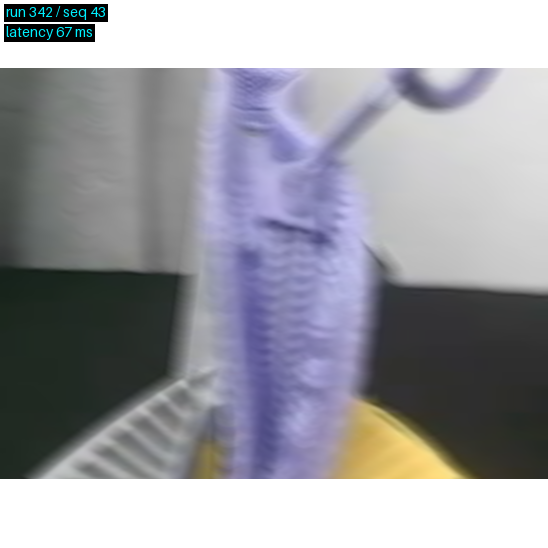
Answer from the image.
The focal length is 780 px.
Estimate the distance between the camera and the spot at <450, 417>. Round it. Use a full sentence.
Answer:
The camera is separated from the spot at <450, 417> by 17 inches.
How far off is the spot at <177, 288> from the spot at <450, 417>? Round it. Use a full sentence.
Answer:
The estimated distance from the spot at <177, 288> to the spot at <450, 417> is 7 inches.
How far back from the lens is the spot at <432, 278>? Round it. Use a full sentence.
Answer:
Along the camera's viewing axis, the spot at <432, 278> is 53 inches out.
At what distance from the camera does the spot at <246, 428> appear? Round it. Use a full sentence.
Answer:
The range from the camera to the spot at <246, 428> is 4 inches.
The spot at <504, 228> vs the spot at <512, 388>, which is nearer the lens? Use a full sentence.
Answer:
In this photo, of the spot at <504, 228> and the spot at <512, 388>, the one closer to the camera is the spot at <512, 388>.
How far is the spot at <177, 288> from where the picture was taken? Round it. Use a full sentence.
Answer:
The spot at <177, 288> lies at roughly 19 inches from the camera.
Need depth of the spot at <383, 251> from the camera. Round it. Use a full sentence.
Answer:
The spot at <383, 251> has a depth from the camera of 59 inches.
